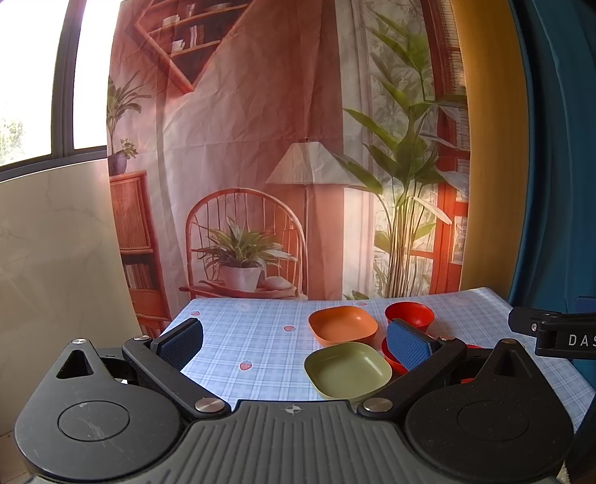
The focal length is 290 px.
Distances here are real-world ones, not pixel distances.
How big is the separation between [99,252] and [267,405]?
1.173m

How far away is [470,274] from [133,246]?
1.116m

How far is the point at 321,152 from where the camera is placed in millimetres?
724

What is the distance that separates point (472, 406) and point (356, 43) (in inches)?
31.74

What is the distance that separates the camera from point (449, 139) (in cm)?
65.8

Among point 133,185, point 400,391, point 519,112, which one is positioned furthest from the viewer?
point 133,185

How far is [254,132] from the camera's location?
0.727 m

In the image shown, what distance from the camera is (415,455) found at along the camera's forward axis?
0.041 metres

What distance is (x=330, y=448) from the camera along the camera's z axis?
0.045 m

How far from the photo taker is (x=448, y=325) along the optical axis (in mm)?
588

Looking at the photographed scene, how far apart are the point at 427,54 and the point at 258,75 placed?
46.3cm

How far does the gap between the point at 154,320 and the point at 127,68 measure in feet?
3.036

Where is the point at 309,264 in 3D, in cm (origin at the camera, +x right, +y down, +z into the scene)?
(3.3, 6.5, 83.1)

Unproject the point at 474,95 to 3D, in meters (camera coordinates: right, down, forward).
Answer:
(0.498, -0.415, 0.617)

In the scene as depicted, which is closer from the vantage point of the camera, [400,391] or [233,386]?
[400,391]

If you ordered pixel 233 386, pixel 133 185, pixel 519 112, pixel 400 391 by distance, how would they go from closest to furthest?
pixel 400 391 < pixel 233 386 < pixel 519 112 < pixel 133 185

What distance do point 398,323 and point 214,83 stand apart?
2.617 ft

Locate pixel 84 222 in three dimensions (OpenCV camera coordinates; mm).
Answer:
(-817, -83, 882)

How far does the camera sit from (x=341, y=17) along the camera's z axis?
1.946 ft

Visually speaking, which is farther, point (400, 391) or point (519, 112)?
point (519, 112)

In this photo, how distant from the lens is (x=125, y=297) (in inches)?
40.20

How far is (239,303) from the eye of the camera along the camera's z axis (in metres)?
0.752

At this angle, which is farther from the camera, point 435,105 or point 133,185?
point 133,185
